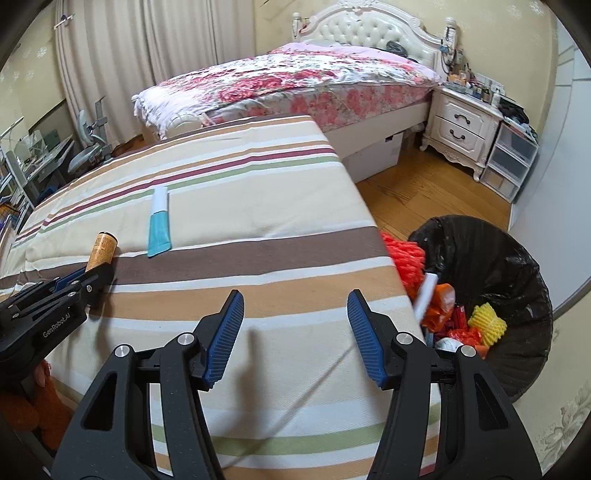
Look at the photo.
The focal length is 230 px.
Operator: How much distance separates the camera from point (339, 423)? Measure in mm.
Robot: Approximately 88 mm.
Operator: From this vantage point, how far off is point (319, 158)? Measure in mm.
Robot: Approximately 237 mm.
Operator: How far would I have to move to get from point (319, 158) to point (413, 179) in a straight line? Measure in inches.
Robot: Approximately 48.8 in.
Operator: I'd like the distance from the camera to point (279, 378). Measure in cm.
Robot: Approximately 10.7 cm.
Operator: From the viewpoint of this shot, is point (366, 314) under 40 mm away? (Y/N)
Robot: N.
